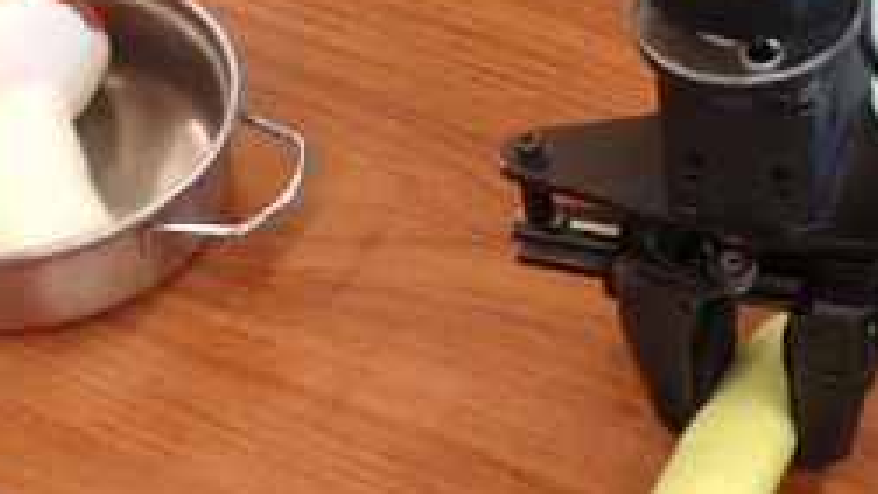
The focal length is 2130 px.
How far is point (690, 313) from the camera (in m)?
0.42
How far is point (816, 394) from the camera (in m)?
0.41
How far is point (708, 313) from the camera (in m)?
0.43
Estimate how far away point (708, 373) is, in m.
0.44
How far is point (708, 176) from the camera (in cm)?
38.4
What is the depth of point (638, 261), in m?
0.41
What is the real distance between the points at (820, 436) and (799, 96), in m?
0.09
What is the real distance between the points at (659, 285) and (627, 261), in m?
0.008
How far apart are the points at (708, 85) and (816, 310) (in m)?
0.06
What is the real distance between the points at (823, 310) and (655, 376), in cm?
4.4
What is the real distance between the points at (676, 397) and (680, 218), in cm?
5.1
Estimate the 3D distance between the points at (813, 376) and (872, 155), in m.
0.04
